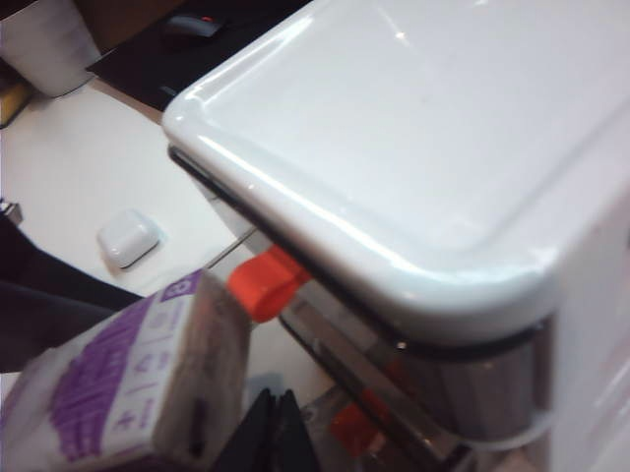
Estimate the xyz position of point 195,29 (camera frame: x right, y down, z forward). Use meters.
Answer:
(-0.172, -0.281, 0.618)

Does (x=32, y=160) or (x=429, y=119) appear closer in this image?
(x=429, y=119)

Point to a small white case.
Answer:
(129,239)

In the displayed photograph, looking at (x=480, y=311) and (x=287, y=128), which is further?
(x=287, y=128)

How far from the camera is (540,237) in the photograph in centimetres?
6.8

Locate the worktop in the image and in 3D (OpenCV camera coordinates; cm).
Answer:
(80, 177), at (-28.0, -6.7, 52.5)

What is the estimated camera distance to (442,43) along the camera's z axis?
11.8cm

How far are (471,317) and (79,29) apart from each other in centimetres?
88.8

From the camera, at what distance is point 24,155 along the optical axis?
642 mm

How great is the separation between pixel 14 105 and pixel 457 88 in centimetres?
92.5

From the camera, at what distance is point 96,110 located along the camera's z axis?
0.664 meters

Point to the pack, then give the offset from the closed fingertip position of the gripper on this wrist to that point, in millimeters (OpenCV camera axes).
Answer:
(129, 388), offset (-35, -1, 9)

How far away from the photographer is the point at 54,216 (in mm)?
480

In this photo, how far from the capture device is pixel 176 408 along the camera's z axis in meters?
0.101

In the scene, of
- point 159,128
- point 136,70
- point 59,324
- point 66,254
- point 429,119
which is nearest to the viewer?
point 429,119

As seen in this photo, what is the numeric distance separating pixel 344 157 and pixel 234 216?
41 millimetres

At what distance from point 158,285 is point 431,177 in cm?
30.1

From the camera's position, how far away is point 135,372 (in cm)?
10.8

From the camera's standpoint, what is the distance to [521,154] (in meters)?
0.081

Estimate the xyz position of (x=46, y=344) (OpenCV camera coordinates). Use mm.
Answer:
(-82, 33, 135)
